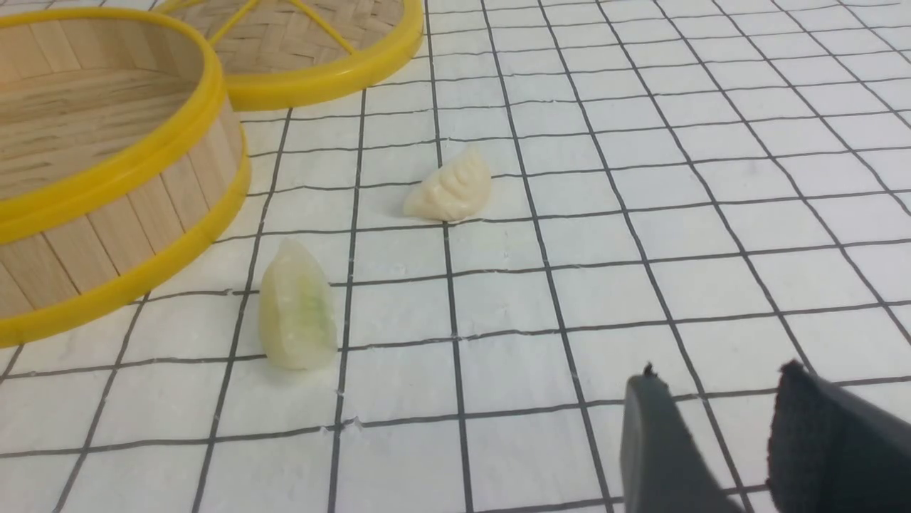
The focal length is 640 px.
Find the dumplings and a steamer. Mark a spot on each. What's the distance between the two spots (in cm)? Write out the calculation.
Dumplings: at (297, 308), depth ≈ 27.6 cm
Steamer: at (121, 168), depth ≈ 28.2 cm
Gap across the image ≈ 9.8 cm
Depth gap = 28.2 - 27.6 = 0.6 cm
Distance = √(gap across the image² + depth gap²) = √(9.8² + 0.6²) = 9.8 cm
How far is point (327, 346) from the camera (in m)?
0.281
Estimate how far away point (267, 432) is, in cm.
25.6
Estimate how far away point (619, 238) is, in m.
0.333
